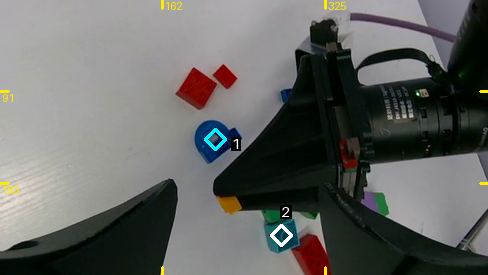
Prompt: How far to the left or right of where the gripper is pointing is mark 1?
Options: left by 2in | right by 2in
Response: left by 2in

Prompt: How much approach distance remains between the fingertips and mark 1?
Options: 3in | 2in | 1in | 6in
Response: 6in

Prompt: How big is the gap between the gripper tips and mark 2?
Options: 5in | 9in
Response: 9in

